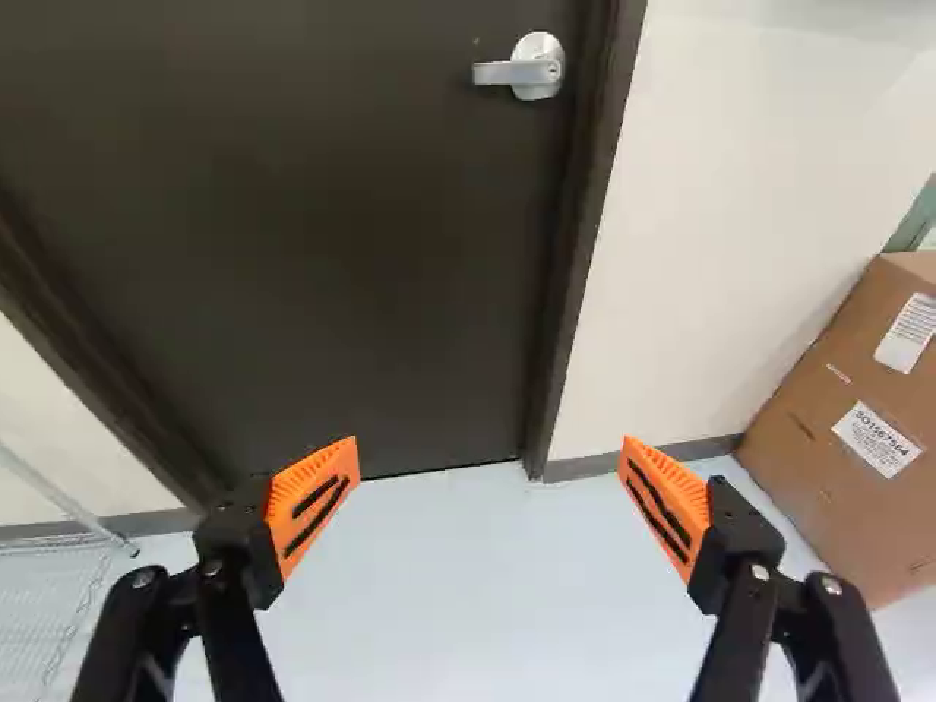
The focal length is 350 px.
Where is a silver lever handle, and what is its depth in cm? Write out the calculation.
Location: (534, 66)
Edge pixels: (473, 66), (563, 66)
Size in pixels = 563 - 473 = 90 px
True size ≈ 12.1 cm
Depth = focal length · true size / size in pixels = 350 · 12.1 / 90 = 47.1 cm
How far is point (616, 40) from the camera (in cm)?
44.5
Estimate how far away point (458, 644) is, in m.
0.761
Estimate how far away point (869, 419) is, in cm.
74.6
